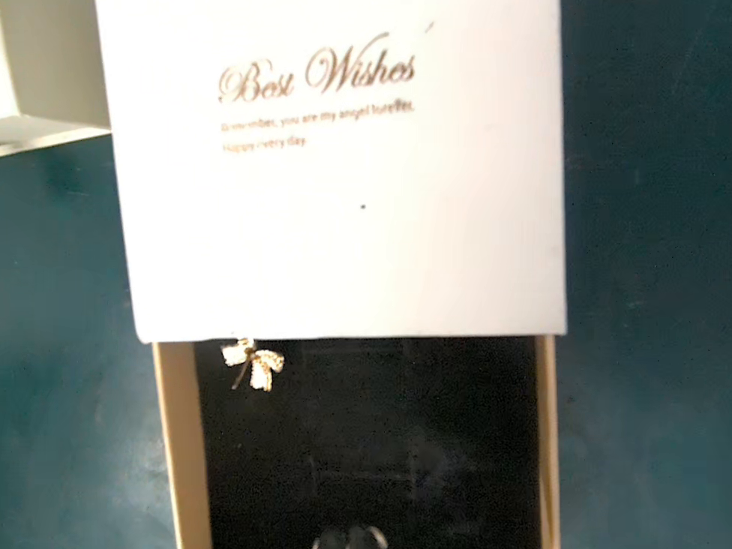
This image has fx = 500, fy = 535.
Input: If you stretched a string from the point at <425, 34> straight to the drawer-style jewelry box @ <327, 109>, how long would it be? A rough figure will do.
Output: 23 millimeters
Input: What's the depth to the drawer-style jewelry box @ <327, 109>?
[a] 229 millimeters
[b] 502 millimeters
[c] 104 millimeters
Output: [c]
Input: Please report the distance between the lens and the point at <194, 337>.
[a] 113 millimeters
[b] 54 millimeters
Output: [a]
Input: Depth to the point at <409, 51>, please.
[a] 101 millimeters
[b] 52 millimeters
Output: [a]
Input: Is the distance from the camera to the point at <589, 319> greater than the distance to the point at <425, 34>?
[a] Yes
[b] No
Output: [a]
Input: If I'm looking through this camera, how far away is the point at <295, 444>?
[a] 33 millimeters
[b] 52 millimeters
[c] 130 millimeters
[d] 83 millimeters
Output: [c]
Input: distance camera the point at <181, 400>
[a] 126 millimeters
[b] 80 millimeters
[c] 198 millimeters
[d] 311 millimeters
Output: [a]
